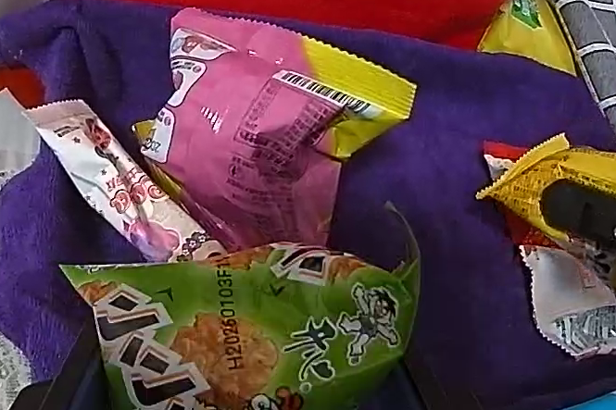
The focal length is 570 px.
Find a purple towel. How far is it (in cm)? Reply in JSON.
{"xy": [441, 139], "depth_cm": 30.4}
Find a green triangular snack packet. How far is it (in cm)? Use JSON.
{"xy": [237, 379], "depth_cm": 9.0}
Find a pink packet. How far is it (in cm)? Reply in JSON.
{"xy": [256, 139], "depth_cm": 18.8}
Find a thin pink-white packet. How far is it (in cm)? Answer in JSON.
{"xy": [117, 185], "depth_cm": 19.2}
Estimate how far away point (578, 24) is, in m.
0.331
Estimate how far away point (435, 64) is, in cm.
30.6
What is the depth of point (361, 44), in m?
0.291
